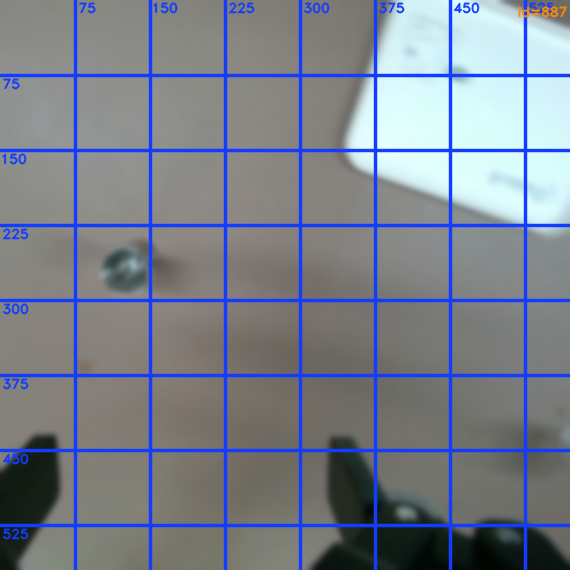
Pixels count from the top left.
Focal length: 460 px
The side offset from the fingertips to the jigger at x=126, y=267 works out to 8.5 cm left.
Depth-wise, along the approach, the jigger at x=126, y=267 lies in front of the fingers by 30.0 cm.
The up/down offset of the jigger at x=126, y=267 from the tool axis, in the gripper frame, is 5.8 cm up.
